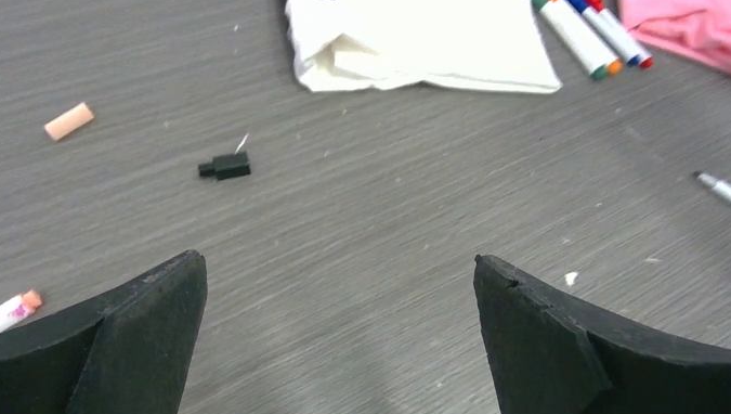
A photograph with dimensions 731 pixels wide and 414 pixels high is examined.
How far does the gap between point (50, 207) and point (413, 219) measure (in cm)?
23.2

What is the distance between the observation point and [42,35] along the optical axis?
13.91 inches

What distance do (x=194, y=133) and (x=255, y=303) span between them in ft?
0.44

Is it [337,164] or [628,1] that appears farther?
[628,1]

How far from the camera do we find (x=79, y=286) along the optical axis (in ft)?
0.86

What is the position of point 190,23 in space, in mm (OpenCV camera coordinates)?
(-145, -152, 380)

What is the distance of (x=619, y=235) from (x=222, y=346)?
274mm

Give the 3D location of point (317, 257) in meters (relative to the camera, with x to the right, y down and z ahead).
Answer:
(-0.030, 0.031, 0.292)

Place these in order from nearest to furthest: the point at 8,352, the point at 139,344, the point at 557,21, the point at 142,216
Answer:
the point at 8,352 < the point at 139,344 < the point at 142,216 < the point at 557,21

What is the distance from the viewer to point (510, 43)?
1.236 ft

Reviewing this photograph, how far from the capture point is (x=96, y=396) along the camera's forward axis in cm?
8.2

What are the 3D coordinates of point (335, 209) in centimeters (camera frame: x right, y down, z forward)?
(-2.1, 0.2, 31.1)

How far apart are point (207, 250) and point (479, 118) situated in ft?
0.74

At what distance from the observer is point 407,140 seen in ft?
1.14

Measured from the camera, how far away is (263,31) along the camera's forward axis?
1.268 feet

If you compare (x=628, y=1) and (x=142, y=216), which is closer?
(x=142, y=216)

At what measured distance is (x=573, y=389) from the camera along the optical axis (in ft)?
0.28

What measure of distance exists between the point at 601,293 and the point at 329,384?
0.18 meters

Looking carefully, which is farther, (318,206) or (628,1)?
(628,1)

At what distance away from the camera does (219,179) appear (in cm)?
30.8

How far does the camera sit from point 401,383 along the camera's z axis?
26.1 cm

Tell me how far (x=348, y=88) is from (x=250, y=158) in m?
0.10

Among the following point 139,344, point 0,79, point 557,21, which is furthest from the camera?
point 557,21
